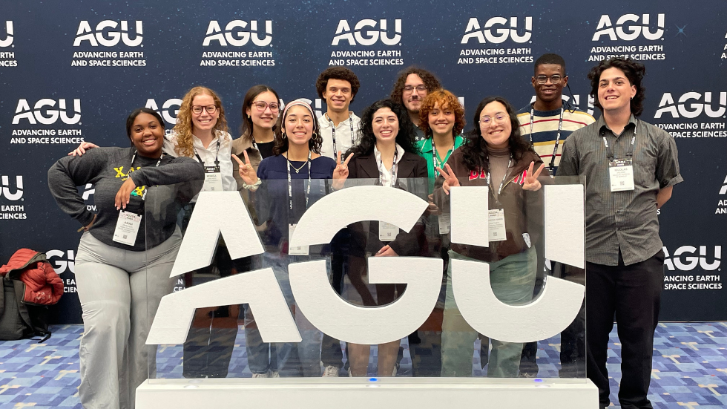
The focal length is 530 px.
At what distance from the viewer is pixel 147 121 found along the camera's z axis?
2619 millimetres

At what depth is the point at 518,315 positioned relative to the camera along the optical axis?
6.40ft

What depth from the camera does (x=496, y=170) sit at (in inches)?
87.0

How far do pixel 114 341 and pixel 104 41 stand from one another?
2.68 metres

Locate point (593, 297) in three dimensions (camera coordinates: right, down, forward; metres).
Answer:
(1.11, 0.45, 2.55)

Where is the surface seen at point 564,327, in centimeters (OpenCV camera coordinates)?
(74, 45, 195)

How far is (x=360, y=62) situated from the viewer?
13.6 ft

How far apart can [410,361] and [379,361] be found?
0.12m

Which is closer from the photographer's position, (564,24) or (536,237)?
(536,237)

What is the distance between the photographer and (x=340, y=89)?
10.7 feet

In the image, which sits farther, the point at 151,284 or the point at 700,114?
the point at 700,114

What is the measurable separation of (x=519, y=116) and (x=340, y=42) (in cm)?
160

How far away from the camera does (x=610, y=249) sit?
2.46 meters

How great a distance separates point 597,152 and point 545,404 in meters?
1.22

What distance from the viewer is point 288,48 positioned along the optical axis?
4121 millimetres

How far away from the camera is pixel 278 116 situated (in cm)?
332

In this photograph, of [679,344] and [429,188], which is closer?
[429,188]

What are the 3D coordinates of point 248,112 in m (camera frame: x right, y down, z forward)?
(-0.72, -0.58, 3.32)

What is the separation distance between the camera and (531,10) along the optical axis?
158 inches

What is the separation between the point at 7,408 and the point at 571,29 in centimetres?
436

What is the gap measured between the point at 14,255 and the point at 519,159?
12.6 feet
